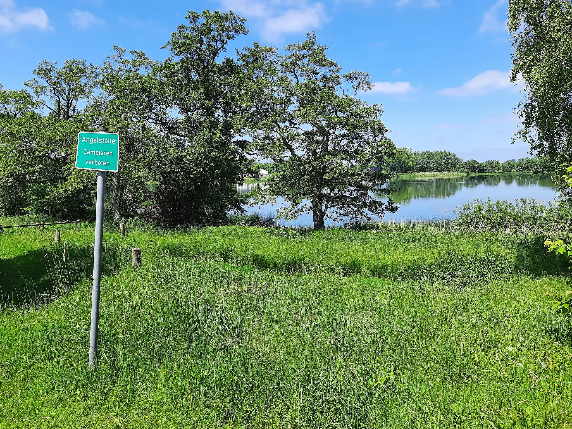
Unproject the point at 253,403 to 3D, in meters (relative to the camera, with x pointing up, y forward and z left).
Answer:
(-2.00, 3.40, 0.34)

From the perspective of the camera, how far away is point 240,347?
4.06m

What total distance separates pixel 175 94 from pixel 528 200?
20477 millimetres

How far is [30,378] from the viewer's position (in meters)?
3.68

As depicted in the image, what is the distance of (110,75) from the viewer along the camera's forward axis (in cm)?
1969

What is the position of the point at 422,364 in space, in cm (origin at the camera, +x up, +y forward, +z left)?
(-176, 377, -160)

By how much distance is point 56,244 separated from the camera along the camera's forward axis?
10234 millimetres

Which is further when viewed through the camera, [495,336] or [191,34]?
[191,34]

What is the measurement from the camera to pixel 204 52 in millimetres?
19250

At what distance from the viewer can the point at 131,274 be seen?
23.6 feet

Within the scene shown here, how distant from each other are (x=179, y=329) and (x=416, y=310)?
3782mm

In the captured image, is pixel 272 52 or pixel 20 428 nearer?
pixel 20 428

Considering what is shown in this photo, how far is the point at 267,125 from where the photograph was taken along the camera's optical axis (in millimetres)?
15836

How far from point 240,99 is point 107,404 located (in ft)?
52.5

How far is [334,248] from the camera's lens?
442 inches

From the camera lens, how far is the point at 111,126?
16.9 m

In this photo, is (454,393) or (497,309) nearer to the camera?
(454,393)

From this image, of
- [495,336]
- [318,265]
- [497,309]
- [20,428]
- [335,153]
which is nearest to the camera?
[20,428]

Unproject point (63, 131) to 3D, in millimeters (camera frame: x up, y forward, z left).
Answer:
(4990, 19234, 13314)

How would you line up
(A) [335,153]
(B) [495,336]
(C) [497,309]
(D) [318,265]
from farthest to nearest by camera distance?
(A) [335,153], (D) [318,265], (C) [497,309], (B) [495,336]

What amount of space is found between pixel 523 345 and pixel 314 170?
41.6 ft

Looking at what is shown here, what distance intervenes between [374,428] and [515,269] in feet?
27.3

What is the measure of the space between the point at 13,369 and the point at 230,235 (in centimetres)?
1064
